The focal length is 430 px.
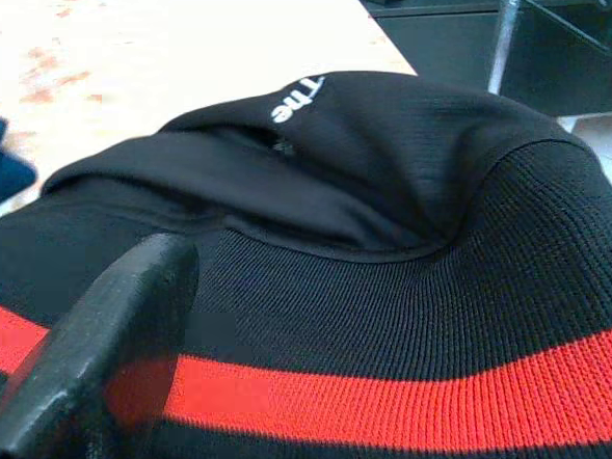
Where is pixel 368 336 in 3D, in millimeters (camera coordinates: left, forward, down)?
(-15, 102, 26)

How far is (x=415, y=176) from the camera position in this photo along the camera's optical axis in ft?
0.42

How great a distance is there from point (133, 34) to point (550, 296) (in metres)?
0.44

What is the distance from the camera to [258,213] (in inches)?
5.78

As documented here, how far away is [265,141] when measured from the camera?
0.18 m

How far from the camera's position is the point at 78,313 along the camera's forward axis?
6.5 centimetres

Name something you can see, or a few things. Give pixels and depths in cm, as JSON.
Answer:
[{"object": "black garment", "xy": [386, 239], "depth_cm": 13.5}]

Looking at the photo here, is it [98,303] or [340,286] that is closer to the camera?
[98,303]

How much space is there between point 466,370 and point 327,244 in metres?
0.06

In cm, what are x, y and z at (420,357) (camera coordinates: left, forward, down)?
(-2.5, 9.2, 2.8)

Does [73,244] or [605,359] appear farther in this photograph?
[73,244]

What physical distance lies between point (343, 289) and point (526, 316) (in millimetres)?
50

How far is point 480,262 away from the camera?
100 millimetres

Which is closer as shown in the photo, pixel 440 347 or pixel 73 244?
pixel 440 347

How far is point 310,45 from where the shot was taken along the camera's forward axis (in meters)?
0.37

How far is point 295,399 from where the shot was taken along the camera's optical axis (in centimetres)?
8.6

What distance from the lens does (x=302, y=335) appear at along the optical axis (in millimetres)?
105

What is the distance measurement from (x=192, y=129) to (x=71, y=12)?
0.37m
